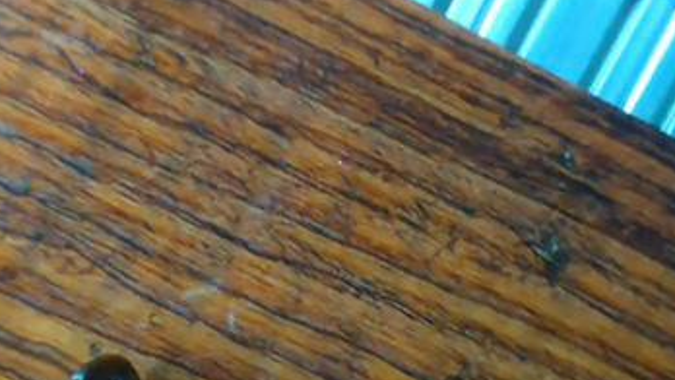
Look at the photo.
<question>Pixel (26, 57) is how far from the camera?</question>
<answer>About 415 mm.</answer>
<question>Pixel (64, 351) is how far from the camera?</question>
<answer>About 418 mm.</answer>
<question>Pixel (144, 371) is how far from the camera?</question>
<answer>About 420 mm.</answer>
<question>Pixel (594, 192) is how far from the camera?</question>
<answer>About 427 mm.</answer>
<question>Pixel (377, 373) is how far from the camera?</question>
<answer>About 425 mm.</answer>
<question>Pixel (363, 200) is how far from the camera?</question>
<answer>About 423 mm.</answer>
